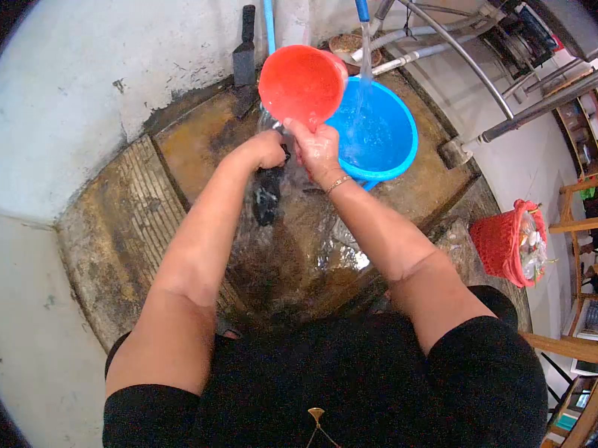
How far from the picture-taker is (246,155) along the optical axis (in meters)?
0.305

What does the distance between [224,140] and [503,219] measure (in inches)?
35.55

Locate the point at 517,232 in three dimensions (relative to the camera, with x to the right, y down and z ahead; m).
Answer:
(0.585, 0.020, 0.409)

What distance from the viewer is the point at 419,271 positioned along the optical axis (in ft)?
0.873

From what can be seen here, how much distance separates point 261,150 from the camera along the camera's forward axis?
0.317 m

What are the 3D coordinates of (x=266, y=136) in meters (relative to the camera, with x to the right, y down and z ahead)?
(-0.051, -0.137, 0.338)

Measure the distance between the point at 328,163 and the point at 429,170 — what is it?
0.585m

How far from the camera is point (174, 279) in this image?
0.230 metres

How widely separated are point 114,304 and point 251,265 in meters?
0.479

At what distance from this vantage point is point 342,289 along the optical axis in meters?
0.676

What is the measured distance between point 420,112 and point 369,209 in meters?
0.733

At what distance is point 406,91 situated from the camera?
767mm

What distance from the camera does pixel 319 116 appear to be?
13.52 inches

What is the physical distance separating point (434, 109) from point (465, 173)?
29.3 cm

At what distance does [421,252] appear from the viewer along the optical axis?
27.9cm

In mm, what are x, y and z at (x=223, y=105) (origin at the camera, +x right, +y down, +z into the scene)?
(-256, -396, 666)

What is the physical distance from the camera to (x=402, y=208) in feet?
2.407
